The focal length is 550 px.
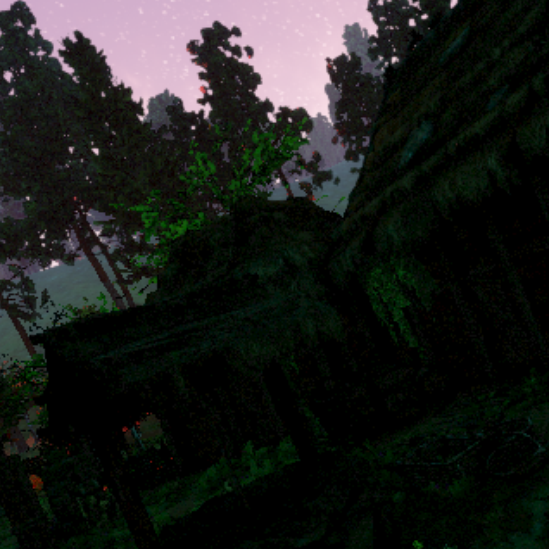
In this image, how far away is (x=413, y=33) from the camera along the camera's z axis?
557 inches

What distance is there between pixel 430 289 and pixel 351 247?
213 centimetres

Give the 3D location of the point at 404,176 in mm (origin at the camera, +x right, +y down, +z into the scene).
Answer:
(2608, -1852, 10499)

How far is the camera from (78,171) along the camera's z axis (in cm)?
6454

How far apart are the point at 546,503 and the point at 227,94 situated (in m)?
62.2

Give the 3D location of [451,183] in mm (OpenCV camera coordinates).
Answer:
(2981, -1478, 8821)

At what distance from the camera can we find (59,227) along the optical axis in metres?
59.1

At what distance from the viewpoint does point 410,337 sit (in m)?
11.4

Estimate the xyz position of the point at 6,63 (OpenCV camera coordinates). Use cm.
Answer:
(-2764, -2248, 6921)

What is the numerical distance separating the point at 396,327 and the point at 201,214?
17092mm

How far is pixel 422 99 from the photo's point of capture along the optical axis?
1192cm

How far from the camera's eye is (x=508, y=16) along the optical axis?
9550 mm

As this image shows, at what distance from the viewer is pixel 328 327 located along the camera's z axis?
503 centimetres

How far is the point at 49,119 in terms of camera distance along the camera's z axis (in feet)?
211

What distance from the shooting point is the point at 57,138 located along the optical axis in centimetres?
6139
